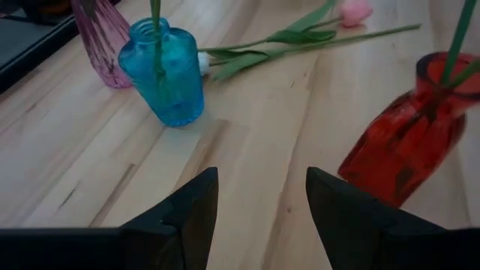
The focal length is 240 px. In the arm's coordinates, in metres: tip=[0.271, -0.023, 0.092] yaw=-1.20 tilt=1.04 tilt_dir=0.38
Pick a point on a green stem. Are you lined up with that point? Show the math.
Green stem: pixel (451, 64)
Where the gripper would land if lowered straight down: (259, 246)
Offset right in the image ≈ 0.100 m
Offset up in the image ≈ 0.052 m
Image right, in the arm's axes = (cos(yaw), sin(yaw)) = (cos(-1.20), sin(-1.20)) = (0.362, -0.932)
Image up, in the arm's axes = (-sin(yaw), cos(yaw)) = (0.932, 0.362)
Move = offset right × image right + offset up × image up = 0.100 × (0.362, -0.932) + 0.052 × (0.932, 0.362) = (0.085, -0.074) m
Goal = tip + move = (0.271, -0.023) + (0.085, -0.074) = (0.356, -0.097) m
Length of the move = √(0.085² + (-0.074)²) = 0.113 m
Lined up (within 0.02 m)? 0.113 ≥ 0.02, so no
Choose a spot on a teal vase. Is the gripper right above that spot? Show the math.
Teal vase: pixel (159, 64)
Where the gripper would land if lowered straight down: (259, 246)
Offset right in the image ≈ -0.084 m
Offset up in the image ≈ 0.134 m
Image right, in the arm's axes = (cos(yaw), sin(yaw)) = (cos(-1.20), sin(-1.20)) = (0.362, -0.932)
Image up, in the arm's axes = (-sin(yaw), cos(yaw)) = (0.932, 0.362)
Move = offset right × image right + offset up × image up = -0.084 × (0.362, -0.932) + 0.134 × (0.932, 0.362) = (0.094, 0.127) m
Goal = tip + move = (0.271, -0.023) + (0.094, 0.127) = (0.365, 0.104) m
Length of the move = √(0.094² + 0.127²) = 0.158 m
Lined up (within 0.02 m)? 0.158 ≥ 0.02, so no
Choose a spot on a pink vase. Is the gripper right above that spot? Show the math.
Pink vase: pixel (102, 25)
Where the gripper would land if lowered straight down: (259, 246)
Offset right in the image ≈ -0.167 m
Offset up in the image ≈ 0.214 m
Image right, in the arm's axes = (cos(yaw), sin(yaw)) = (cos(-1.20), sin(-1.20)) = (0.362, -0.932)
Image up, in the arm's axes = (-sin(yaw), cos(yaw)) = (0.932, 0.362)
Move = offset right × image right + offset up × image up = -0.167 × (0.362, -0.932) + 0.214 × (0.932, 0.362) = (0.139, 0.233) m
Goal = tip + move = (0.271, -0.023) + (0.139, 0.233) = (0.410, 0.210) m
Length of the move = √(0.139² + 0.233²) = 0.271 m
Lined up (within 0.02 m)? 0.271 ≥ 0.02, so no
